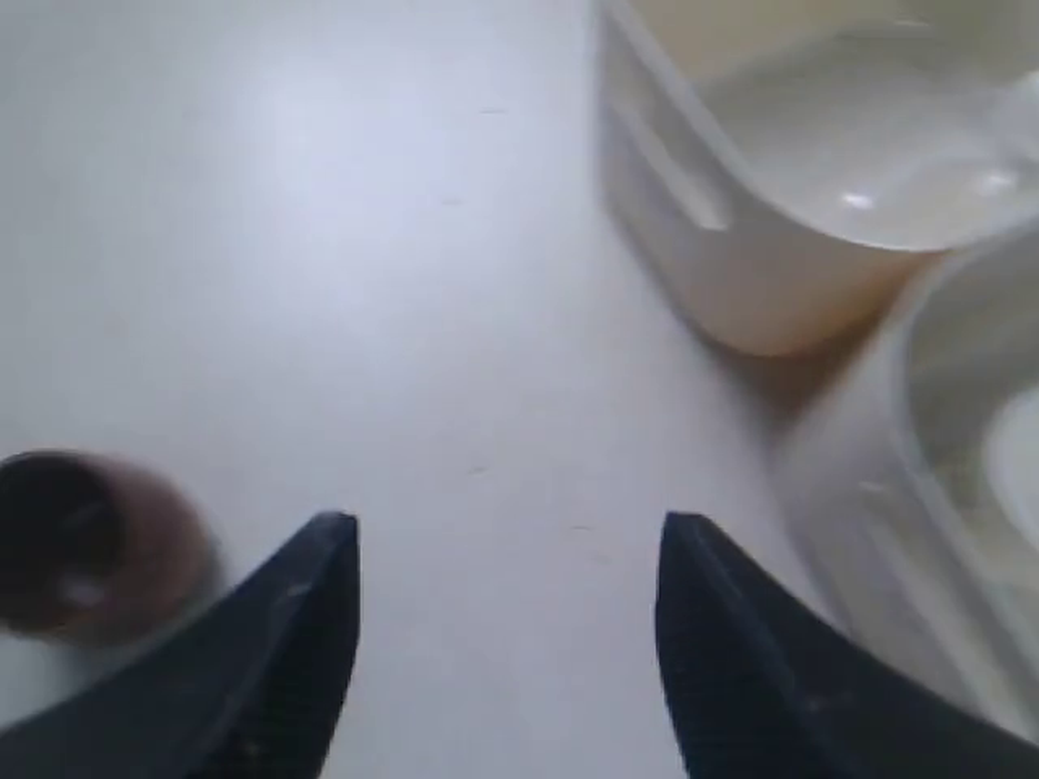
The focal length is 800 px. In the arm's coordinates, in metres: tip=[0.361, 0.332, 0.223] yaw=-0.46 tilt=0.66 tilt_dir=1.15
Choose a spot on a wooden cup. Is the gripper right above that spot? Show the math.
Wooden cup: at (90, 537)
Spot straight below the gripper: (519, 594)
Error right in the picture ≈ -0.182 m
Error up in the picture ≈ 0.020 m
Picture right, in the arm's axes = (cos(yaw), sin(yaw)) = (cos(-0.46), sin(-0.46)) = (0.896, -0.444)
Picture up, in the arm's axes = (-sin(yaw), cos(yaw)) = (0.444, 0.896)
Move = error right × picture right + error up × picture up = -0.182 × (0.896, -0.444) + 0.020 × (0.444, 0.896) = (-0.154, 0.099) m
Target = tip + move = (0.361, 0.332) + (-0.154, 0.099) = (0.207, 0.431) m
Distance to move = √((-0.154)² + 0.099²) = 0.183 m
Lined up (within 0.02 m)? 0.183 ≥ 0.02, so no
